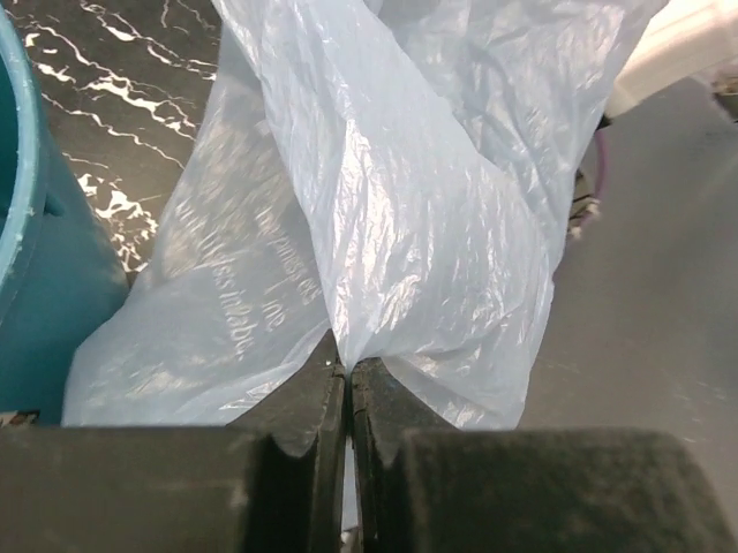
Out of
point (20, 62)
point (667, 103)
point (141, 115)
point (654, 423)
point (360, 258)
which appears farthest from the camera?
point (667, 103)

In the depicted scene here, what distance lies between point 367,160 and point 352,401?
7.5cm

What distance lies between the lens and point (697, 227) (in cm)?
56.6

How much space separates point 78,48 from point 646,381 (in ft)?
2.077

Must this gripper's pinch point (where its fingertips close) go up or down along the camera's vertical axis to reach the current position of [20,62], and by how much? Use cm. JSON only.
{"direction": "up", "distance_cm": 8.9}

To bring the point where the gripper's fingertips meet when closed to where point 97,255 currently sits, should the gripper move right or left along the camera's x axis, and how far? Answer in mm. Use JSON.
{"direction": "left", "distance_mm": 136}

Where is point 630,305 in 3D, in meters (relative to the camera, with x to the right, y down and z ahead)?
(0.269, 0.030, 0.518)

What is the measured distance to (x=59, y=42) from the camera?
452mm

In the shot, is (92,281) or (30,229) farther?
(92,281)

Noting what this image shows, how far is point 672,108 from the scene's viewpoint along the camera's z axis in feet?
1.985

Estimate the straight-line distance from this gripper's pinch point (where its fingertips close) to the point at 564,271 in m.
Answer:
0.417

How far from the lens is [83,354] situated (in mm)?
254

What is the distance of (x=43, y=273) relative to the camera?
7.15 inches

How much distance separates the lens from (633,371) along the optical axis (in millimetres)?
498

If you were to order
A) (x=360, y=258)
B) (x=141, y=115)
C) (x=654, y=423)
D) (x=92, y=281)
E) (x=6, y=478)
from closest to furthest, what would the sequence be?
(x=6, y=478) → (x=360, y=258) → (x=92, y=281) → (x=141, y=115) → (x=654, y=423)

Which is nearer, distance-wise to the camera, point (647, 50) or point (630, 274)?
point (647, 50)

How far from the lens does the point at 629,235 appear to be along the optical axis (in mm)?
541

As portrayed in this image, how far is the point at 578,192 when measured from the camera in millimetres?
535

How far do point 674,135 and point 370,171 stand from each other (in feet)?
1.944

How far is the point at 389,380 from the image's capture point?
101 millimetres

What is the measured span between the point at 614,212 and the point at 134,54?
0.514 metres

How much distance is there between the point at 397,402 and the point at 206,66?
480mm

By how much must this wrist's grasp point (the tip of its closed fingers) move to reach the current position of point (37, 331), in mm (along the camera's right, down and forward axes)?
(-126, 3, 45)

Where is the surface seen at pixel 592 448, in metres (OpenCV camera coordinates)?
(0.015, 0.011, 0.033)

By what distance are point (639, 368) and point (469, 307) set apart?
0.433 metres

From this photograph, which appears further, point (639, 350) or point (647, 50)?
point (639, 350)

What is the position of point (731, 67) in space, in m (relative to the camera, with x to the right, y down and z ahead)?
(0.454, -0.262, 0.632)
